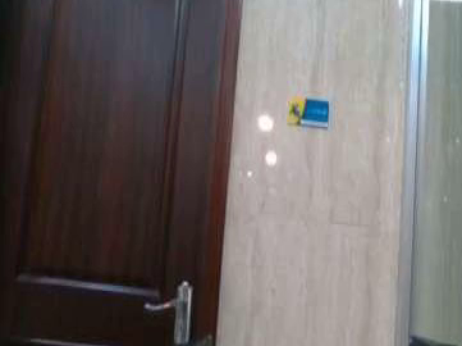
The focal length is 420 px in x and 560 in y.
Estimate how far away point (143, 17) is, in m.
1.323
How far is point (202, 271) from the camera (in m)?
1.133
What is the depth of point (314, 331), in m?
1.142
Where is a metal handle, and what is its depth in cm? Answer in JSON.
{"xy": [182, 303], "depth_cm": 121.0}
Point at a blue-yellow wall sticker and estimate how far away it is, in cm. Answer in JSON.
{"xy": [307, 113], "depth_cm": 121.4}
